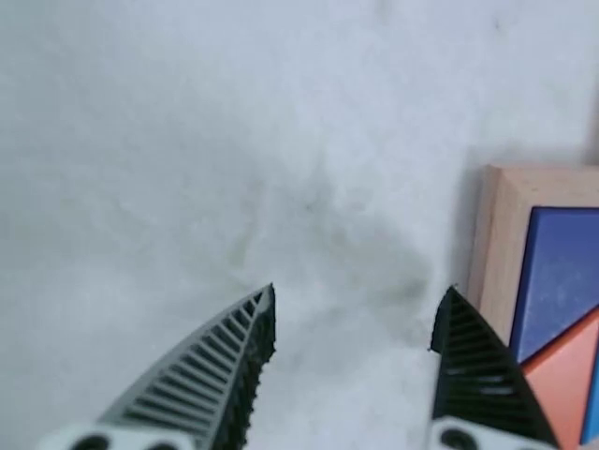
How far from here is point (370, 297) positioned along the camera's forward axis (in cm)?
12.4

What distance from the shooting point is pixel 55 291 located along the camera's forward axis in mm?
125

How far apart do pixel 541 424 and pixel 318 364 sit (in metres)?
0.065

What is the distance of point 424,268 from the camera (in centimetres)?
12.1

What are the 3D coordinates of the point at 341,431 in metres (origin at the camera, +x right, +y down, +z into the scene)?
(0.017, 0.069, 0.140)

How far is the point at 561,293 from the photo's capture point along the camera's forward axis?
0.109 meters

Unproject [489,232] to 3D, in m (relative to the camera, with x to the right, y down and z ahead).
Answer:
(0.051, 0.003, 0.108)

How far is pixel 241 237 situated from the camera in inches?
4.66

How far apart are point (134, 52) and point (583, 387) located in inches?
5.77

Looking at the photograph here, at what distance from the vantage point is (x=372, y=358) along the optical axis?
13.1 cm

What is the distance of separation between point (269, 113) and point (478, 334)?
7.3 centimetres

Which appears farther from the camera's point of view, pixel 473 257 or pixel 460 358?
pixel 473 257

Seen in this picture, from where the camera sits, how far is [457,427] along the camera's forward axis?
0.074 metres

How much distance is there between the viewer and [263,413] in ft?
0.453

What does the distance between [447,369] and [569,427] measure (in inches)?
2.28

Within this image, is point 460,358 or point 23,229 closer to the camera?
point 460,358

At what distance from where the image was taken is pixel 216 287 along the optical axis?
0.123 meters

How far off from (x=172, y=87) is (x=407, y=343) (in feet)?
0.321

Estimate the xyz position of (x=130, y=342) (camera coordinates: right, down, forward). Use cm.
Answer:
(-4.8, 3.7, 13.0)

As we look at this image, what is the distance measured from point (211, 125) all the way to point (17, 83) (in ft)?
0.168
